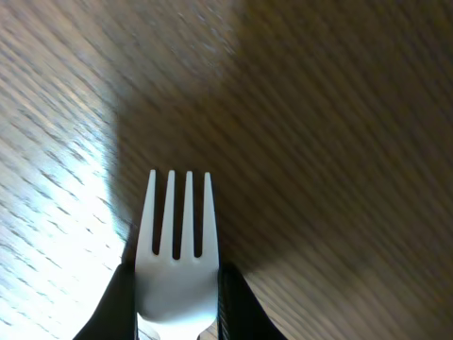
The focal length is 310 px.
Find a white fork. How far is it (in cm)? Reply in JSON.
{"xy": [176, 282], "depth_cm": 8.7}
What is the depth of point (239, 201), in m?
0.09
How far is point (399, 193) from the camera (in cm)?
9.2
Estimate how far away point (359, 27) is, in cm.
7.8
